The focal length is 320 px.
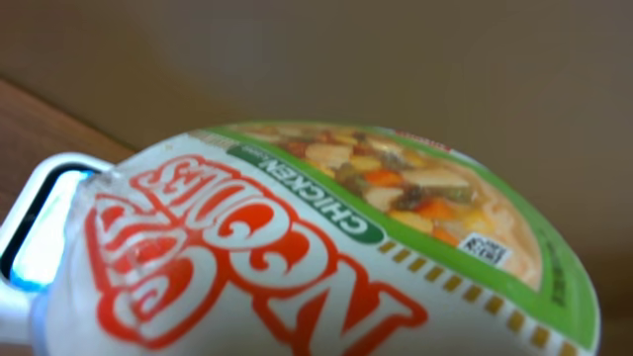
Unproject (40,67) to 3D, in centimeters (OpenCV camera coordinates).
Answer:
(-22.1, -8.8, 25.7)

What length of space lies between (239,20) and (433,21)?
4.99 inches

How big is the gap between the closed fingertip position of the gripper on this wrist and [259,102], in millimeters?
200

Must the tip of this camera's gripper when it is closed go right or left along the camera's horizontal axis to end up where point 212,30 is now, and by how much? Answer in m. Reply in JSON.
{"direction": "left", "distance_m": 0.070}

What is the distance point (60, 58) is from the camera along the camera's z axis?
24.9cm

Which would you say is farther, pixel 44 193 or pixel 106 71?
pixel 106 71

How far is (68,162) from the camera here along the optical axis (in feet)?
0.715

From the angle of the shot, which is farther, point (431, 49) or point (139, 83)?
point (139, 83)

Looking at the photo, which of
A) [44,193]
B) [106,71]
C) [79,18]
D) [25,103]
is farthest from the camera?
[25,103]

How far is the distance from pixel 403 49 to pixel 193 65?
0.155 meters

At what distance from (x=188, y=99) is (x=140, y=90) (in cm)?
4.0

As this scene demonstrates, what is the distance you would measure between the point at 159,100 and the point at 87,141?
3.88 inches

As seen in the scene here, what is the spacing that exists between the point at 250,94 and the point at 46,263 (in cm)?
17.7

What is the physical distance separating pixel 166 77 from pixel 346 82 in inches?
5.62

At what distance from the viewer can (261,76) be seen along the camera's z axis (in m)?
0.246

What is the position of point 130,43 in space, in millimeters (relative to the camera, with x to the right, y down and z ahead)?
(-135, -98, 234)

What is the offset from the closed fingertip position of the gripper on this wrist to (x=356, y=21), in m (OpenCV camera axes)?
(0.028, -0.136, 0.113)

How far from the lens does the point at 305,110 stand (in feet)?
0.875

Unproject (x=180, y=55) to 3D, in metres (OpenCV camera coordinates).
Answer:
(-0.099, -0.090, 0.238)

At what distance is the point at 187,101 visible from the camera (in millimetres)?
270

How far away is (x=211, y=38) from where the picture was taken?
0.740 feet

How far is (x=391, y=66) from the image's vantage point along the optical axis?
9.06 inches

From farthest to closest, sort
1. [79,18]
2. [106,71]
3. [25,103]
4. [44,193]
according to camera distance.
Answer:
[25,103]
[106,71]
[79,18]
[44,193]

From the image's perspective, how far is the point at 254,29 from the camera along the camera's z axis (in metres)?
0.218

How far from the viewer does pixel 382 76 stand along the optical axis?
0.237 meters

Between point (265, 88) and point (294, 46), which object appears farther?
point (265, 88)
